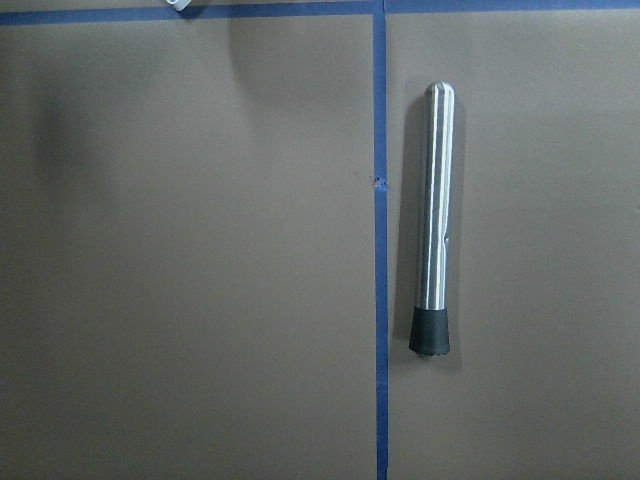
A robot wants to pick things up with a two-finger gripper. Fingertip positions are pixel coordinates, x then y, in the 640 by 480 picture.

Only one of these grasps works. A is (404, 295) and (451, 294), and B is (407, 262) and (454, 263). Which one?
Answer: B

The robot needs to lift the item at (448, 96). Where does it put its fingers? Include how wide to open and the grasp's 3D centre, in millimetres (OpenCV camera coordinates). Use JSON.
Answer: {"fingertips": [[406, 217], [460, 220]], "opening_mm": 43, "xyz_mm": [89, -18, 367]}

